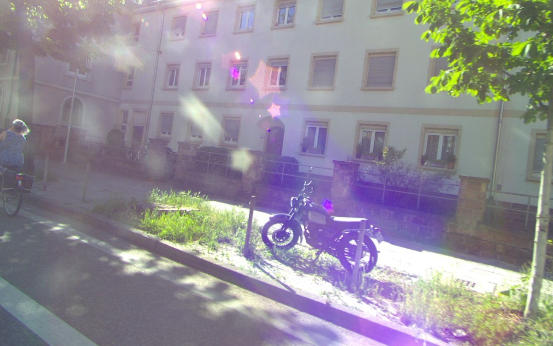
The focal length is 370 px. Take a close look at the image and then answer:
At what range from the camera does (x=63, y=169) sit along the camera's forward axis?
15.3m

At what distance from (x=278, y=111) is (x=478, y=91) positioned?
13.9 m

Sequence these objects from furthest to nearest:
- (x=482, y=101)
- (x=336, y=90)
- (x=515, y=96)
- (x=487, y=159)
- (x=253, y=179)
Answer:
1. (x=336, y=90)
2. (x=487, y=159)
3. (x=253, y=179)
4. (x=482, y=101)
5. (x=515, y=96)

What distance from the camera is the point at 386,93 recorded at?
15.3 meters

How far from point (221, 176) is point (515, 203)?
1007 centimetres

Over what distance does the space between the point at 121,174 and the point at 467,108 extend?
13629 millimetres

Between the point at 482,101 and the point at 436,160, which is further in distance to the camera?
the point at 436,160

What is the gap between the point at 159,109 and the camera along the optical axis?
23747 millimetres

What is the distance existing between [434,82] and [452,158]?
10.1 metres

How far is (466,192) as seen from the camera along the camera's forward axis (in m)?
7.99

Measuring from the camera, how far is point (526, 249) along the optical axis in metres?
7.28

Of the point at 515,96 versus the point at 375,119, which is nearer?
the point at 515,96

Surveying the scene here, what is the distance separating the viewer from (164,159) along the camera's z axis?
47.1 feet

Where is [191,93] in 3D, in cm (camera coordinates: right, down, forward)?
(-506, -454, 2210)

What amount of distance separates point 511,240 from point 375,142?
8.79 metres

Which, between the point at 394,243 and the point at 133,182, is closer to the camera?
the point at 394,243

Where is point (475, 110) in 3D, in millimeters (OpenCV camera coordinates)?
(7230, -2189, 13295)

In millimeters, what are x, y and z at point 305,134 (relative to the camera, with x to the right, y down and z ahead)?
(1387, -1748, 17554)

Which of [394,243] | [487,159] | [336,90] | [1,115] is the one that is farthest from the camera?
[1,115]

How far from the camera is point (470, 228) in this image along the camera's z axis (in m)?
7.92

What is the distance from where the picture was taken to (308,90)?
17.4 meters

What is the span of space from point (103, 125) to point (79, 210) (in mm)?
20173

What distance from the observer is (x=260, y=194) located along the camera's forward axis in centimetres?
1120
